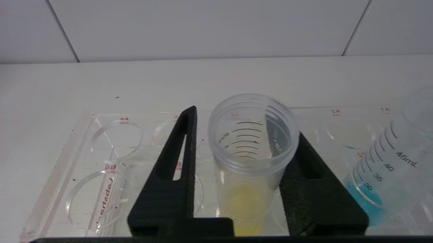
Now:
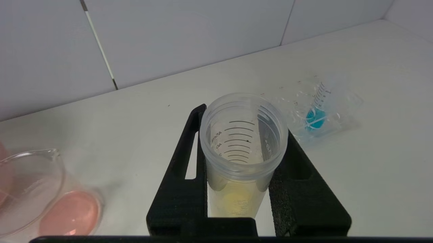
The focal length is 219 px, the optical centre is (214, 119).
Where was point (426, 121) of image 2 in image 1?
out of view
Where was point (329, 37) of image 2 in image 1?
out of view
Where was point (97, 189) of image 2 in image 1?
out of view
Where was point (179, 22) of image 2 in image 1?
out of view
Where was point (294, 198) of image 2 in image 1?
on the gripper
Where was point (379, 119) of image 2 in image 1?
out of view
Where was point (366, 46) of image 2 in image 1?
out of view
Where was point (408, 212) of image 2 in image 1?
out of view
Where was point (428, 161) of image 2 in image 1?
out of view
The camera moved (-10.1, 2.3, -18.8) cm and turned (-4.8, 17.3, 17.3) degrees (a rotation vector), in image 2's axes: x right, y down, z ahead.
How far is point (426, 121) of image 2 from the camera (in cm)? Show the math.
In image 1: out of view, so can't triangulate
Depth ≈ 42.2 cm
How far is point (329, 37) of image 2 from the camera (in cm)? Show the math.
In image 1: out of view, so can't triangulate
Depth ≈ 59.6 cm
